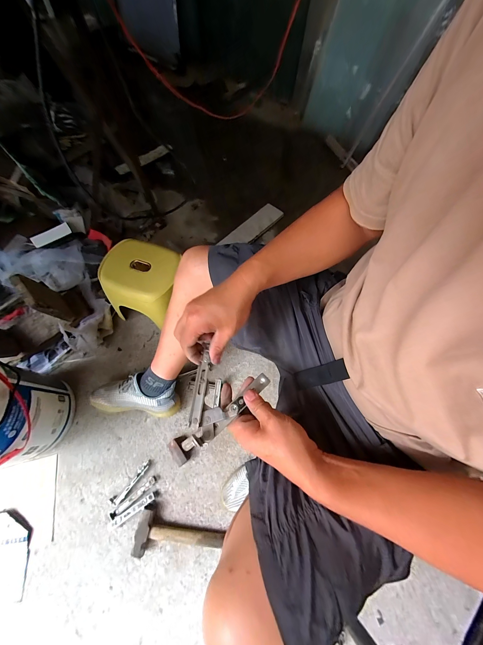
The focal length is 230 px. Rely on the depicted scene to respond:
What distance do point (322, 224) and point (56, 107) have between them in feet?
4.303

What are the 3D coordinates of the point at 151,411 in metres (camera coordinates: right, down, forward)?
(-0.290, 0.287, 0.749)

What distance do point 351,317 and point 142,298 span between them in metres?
0.641

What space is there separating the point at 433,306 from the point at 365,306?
0.087 m

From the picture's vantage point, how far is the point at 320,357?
415mm

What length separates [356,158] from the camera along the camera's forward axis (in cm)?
130.0

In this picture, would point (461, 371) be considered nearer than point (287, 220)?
Yes

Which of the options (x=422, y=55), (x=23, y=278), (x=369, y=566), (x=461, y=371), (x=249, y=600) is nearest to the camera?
(x=461, y=371)

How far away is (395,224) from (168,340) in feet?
1.875

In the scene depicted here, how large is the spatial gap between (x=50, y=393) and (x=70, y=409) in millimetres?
103

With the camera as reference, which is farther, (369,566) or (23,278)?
(23,278)

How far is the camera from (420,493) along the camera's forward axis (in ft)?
0.868

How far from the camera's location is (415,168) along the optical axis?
22.3 cm

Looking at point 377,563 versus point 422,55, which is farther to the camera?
point 422,55

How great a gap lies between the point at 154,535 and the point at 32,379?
57.5 centimetres

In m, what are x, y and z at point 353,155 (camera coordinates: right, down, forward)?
(0.626, -0.928, 1.291)

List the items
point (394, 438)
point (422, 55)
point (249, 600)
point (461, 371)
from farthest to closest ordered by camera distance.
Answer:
point (422, 55) → point (394, 438) → point (249, 600) → point (461, 371)

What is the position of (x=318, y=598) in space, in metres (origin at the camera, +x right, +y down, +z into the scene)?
(0.084, 0.301, 0.253)

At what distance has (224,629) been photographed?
0.798 feet

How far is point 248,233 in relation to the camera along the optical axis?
1112 millimetres

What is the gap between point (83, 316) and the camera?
0.889m

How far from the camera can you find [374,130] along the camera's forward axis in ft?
4.039

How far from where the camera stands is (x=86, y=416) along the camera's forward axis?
0.811 metres
